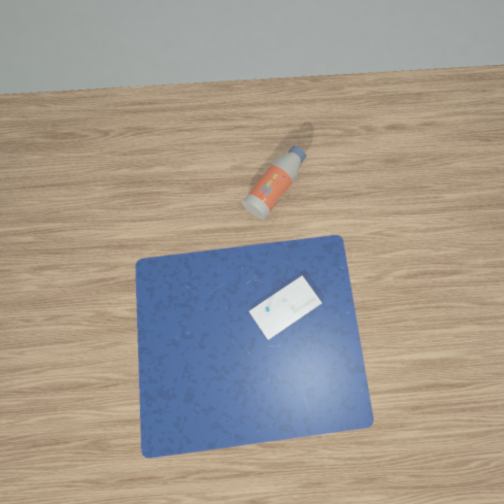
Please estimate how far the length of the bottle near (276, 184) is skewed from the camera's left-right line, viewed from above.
53 degrees
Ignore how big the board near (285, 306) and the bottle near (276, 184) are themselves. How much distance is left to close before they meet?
0.114 m
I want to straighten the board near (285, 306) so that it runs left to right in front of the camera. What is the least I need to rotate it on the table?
33 degrees
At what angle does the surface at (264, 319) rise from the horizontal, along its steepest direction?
0 degrees
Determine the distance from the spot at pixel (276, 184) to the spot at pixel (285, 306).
0.202 m
